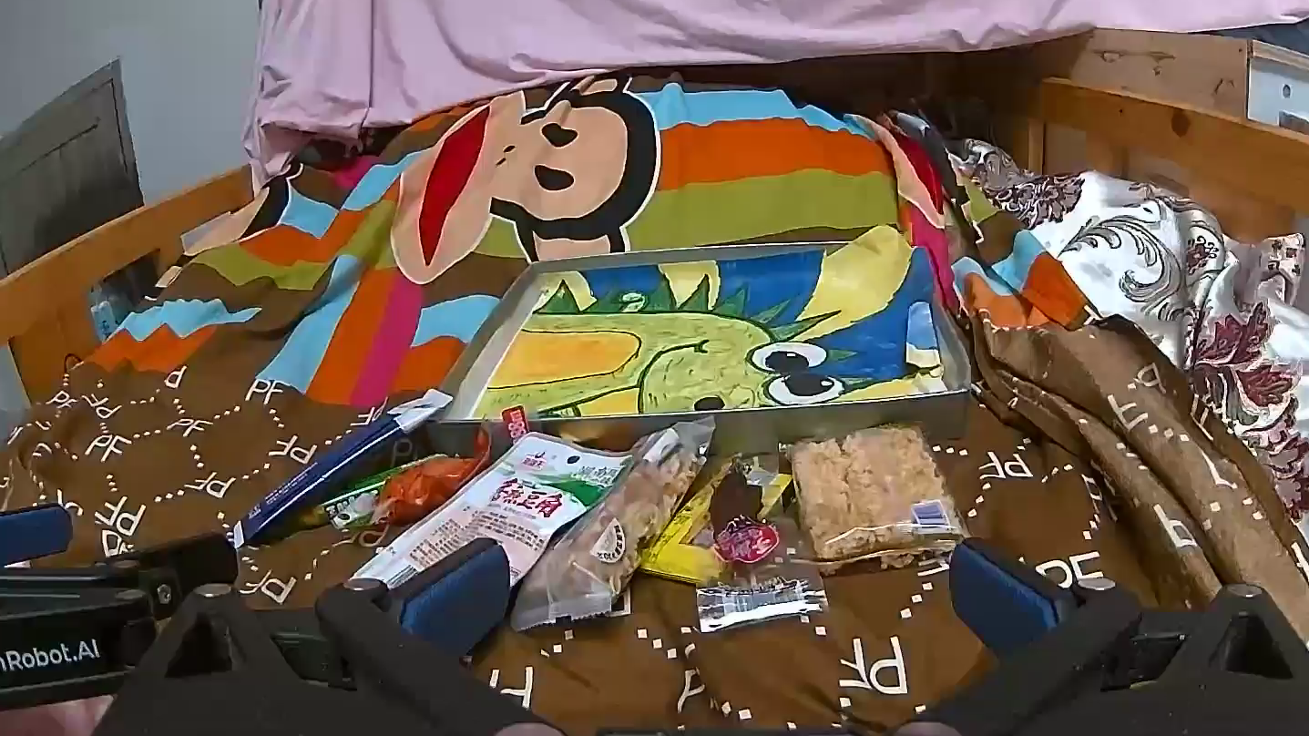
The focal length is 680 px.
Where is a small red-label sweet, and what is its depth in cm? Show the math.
Position in the image: (744, 539)
Endpoints: (715, 534), (773, 549)
Span in the image = √((773 - 715)² + (549 - 534)²) = 60 px
True span ≈ 2.9 cm
Distance = focal length · true span / span in the image = 680 · 2.9 / 60 = 32.9 cm
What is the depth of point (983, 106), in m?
0.876
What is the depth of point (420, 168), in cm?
67.1
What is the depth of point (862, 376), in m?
0.463
